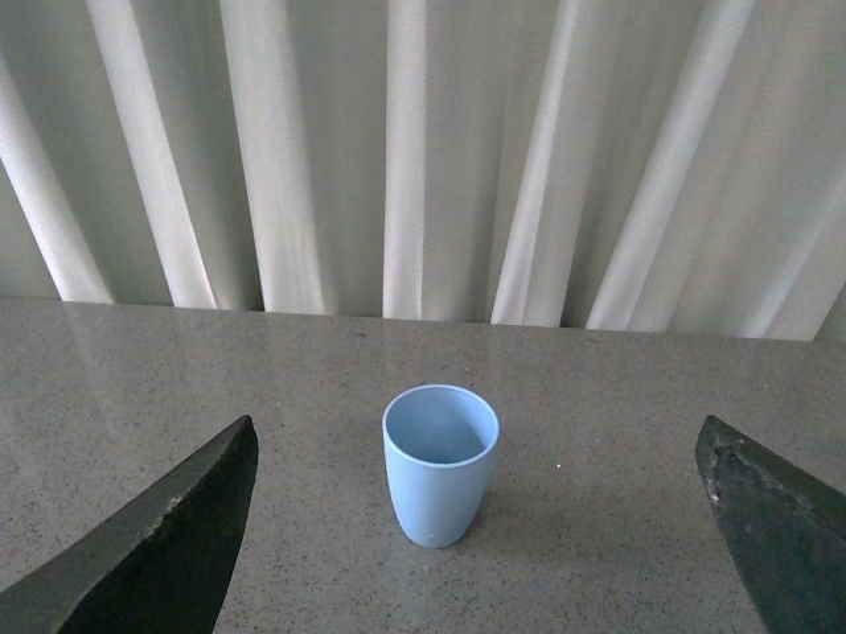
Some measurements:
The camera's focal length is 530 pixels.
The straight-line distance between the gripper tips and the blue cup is 12 in.
